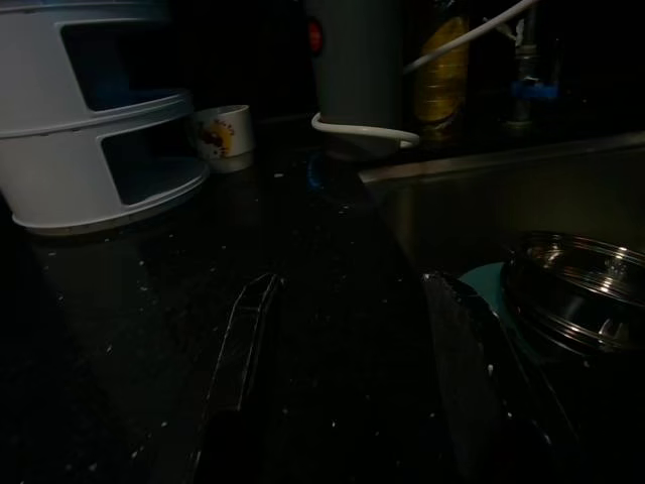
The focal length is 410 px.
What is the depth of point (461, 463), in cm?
7.5
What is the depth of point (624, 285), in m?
0.386
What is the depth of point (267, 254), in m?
0.329
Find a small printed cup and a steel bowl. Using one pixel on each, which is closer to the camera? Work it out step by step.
Small printed cup: pixel (220, 130), depth ≈ 51.9 cm
Steel bowl: pixel (576, 287), depth ≈ 34.3 cm
Compare the depths: 34.3 < 51.9
Closer to the camera: steel bowl
